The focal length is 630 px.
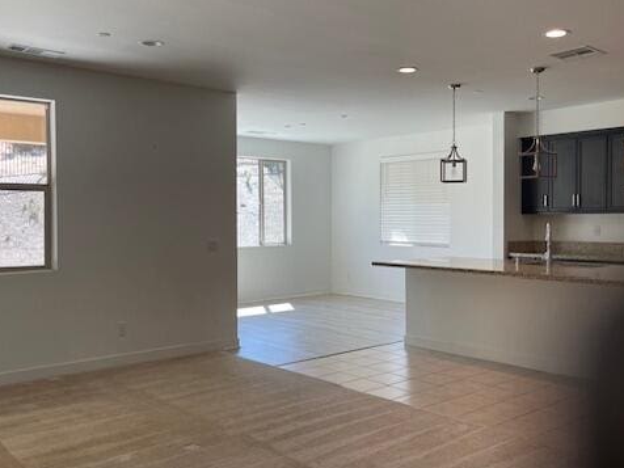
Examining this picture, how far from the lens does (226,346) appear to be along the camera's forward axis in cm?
628

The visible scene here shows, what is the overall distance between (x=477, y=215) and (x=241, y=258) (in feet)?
11.6

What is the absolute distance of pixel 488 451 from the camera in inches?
137

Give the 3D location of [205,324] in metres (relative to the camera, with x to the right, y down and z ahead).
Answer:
(-1.03, 0.88, 6.17)

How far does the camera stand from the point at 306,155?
33.9 ft

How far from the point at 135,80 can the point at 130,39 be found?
49.6 inches

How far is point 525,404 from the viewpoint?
14.2ft

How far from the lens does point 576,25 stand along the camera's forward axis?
3968 mm

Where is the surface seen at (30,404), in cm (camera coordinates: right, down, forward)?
(-198, 120, 457)

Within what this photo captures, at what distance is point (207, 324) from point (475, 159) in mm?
4399

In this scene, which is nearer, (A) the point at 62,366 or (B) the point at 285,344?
(A) the point at 62,366

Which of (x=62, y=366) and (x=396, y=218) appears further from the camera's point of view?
(x=396, y=218)

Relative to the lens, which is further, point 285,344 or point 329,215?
point 329,215

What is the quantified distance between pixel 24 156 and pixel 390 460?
12.6 ft

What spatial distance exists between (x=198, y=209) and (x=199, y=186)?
0.22 m

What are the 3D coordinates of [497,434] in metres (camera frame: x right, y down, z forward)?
(1.12, 1.21, 3.75)

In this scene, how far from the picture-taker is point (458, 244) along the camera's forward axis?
8.72 m

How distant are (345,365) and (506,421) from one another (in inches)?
73.3

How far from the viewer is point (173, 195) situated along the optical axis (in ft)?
19.5

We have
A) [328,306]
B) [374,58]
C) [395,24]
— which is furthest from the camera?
[328,306]

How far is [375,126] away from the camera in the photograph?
858cm

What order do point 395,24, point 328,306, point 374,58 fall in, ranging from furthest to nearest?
point 328,306 > point 374,58 > point 395,24

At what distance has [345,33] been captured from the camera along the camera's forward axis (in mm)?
4237
